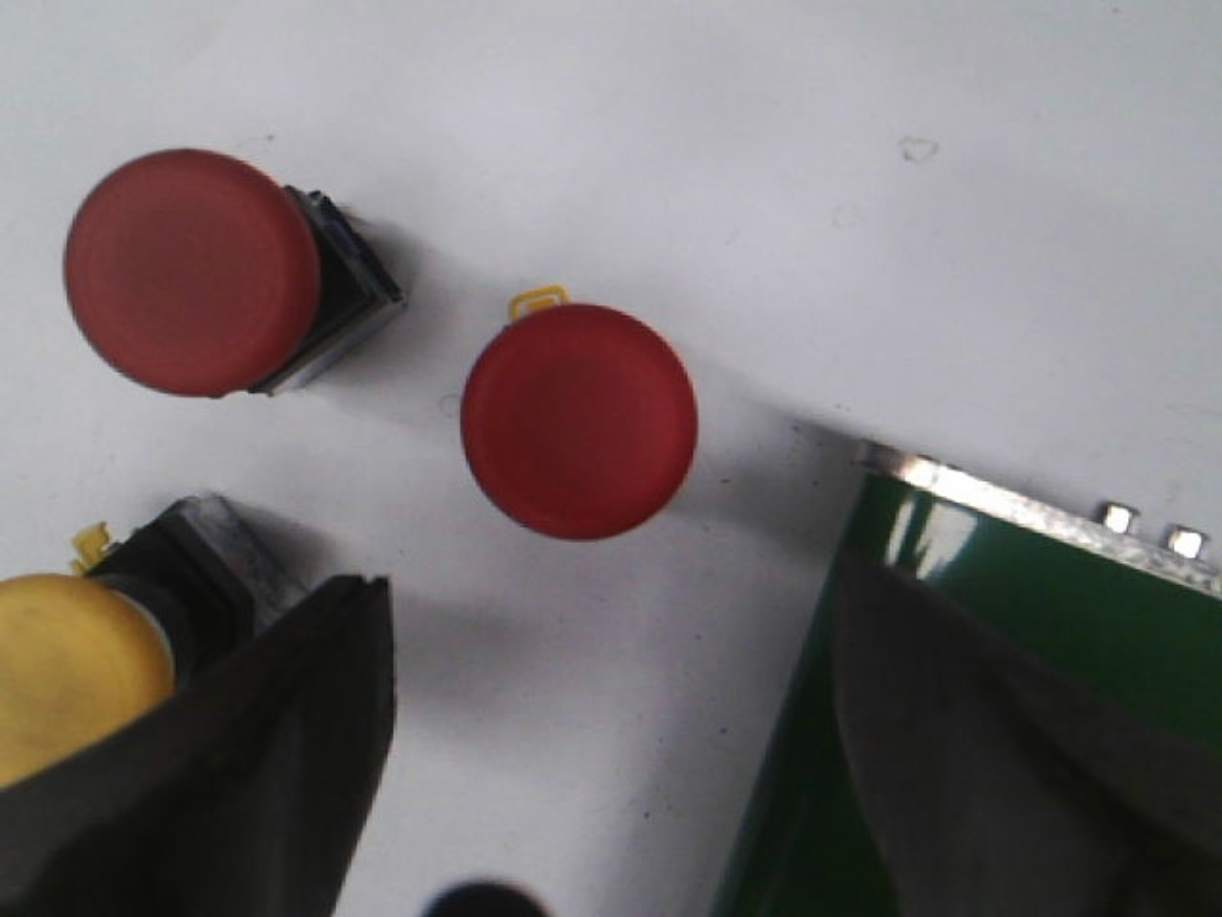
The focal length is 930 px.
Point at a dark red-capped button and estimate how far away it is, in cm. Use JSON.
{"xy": [193, 256], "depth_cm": 14.6}
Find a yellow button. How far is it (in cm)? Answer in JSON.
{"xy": [86, 663], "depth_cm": 14.8}
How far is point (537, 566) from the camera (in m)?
0.228
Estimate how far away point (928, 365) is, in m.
0.230
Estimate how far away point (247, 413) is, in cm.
22.3
